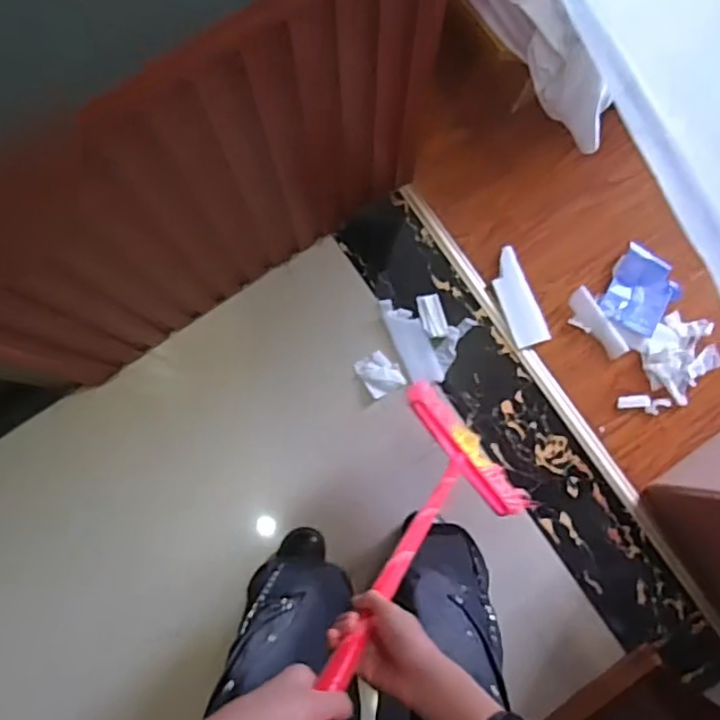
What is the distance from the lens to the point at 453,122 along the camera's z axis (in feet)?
5.12

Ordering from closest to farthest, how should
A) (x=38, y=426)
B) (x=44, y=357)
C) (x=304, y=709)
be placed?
(x=304, y=709) < (x=44, y=357) < (x=38, y=426)

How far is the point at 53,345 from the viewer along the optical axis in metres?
1.28

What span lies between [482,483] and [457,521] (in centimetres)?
13.5

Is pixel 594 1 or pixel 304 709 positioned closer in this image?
pixel 304 709

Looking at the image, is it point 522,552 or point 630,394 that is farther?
point 630,394

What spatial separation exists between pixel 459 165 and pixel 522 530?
0.86m

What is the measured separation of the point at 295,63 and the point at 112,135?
9.82 inches

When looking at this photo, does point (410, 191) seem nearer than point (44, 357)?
No

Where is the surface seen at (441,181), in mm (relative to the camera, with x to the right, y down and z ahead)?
(199, -439, 1591)

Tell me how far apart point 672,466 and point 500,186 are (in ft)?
2.48

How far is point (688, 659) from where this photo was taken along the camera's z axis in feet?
4.68

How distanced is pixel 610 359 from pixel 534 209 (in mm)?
396

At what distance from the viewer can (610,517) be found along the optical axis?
4.742 feet

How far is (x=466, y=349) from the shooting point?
148.6cm

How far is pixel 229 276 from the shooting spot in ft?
4.44

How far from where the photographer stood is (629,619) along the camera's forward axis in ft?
4.67

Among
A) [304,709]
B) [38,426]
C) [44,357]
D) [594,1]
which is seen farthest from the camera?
[38,426]

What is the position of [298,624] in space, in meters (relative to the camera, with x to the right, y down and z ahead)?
(-0.082, 0.351, 0.864)

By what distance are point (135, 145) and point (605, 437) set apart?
1180mm

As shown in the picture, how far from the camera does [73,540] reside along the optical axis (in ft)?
5.33

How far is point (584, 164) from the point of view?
1.49 m

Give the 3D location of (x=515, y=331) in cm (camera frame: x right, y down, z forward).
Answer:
(35.7, -6.7, 149.6)
